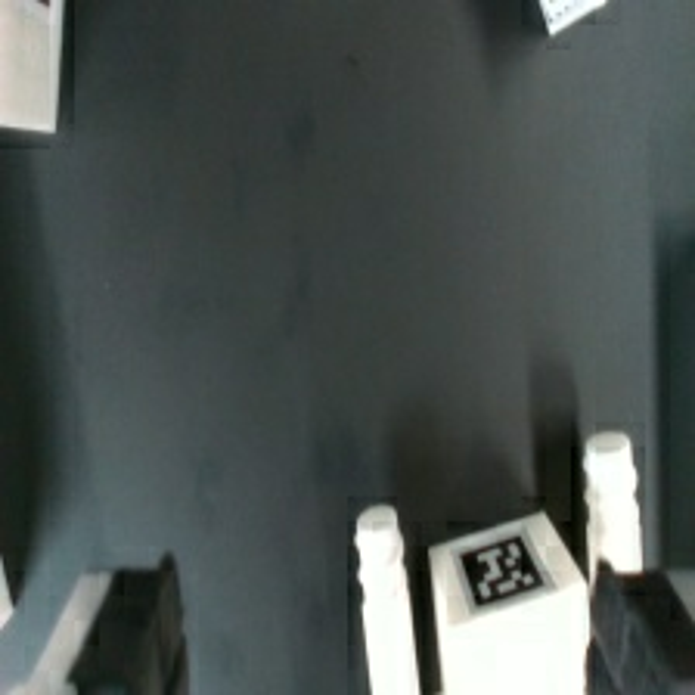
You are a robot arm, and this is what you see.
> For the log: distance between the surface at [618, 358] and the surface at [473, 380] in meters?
0.048 m
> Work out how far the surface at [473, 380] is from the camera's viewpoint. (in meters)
0.161 m
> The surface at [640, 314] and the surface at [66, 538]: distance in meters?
0.192 m
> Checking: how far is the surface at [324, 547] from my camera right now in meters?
0.165 m
